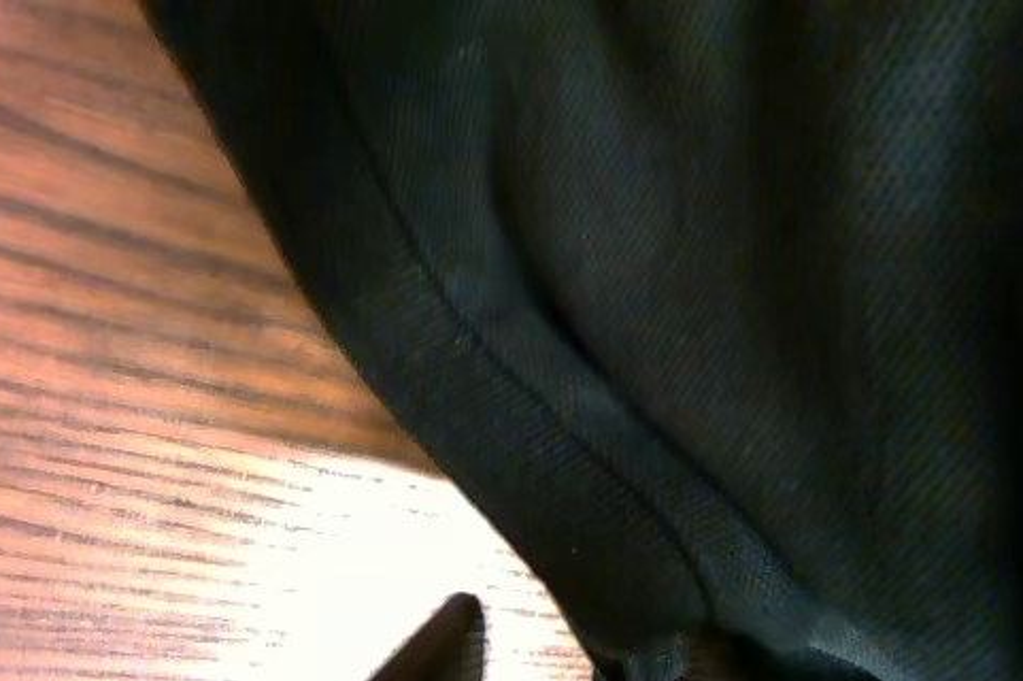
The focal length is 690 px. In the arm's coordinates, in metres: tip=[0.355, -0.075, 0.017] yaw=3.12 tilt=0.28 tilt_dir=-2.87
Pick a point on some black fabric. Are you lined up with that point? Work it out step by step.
Black fabric: at (785, 275)
Going straight down, the gripper lands at: (585, 629)
Error right in the picture ≈ 0.019 m
Error up in the picture ≈ 0.050 m
Picture right, in the arm's axes = (cos(yaw), sin(yaw)) = (cos(3.12), sin(3.12)) = (-1.000, 0.022)
Picture up, in the arm's axes = (-sin(yaw), cos(yaw)) = (-0.022, -1.000)
Move = error right × picture right + error up × picture up = 0.019 × (-1.000, 0.022) + 0.050 × (-0.022, -1.000) = (-0.020, -0.050) m
New position = tip + move = (0.355, -0.075) + (-0.020, -0.050) = (0.335, -0.125) m
Length of the move = √((-0.020)² + (-0.050)²) = 0.054 m
Lined up (within 0.02 m)? 0.054 ≥ 0.02, so no
